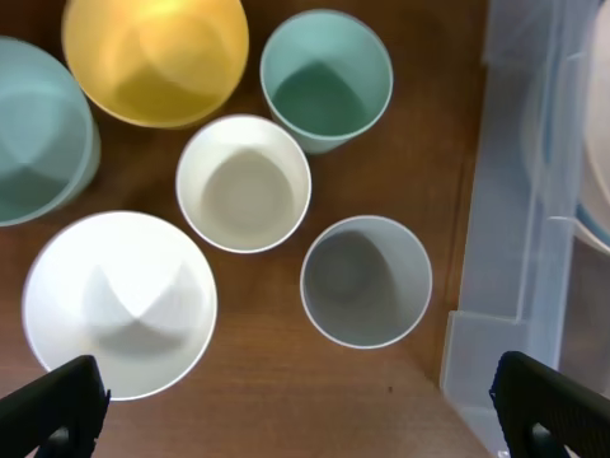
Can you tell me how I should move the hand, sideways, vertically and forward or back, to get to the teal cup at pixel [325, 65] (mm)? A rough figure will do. Estimate: 16 mm to the right, 48 mm up and 245 mm forward.
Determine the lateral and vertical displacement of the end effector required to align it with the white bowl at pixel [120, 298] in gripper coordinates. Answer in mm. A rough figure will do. Aligning the claw with the white bowl at pixel [120, 298] in the gripper's own frame takes 135 mm to the left and 106 mm down.
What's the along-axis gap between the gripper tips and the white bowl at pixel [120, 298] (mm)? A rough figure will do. Approx. 178 mm.
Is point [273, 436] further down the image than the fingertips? Yes.
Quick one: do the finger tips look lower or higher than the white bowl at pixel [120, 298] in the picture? The finger tips are lower in the picture.
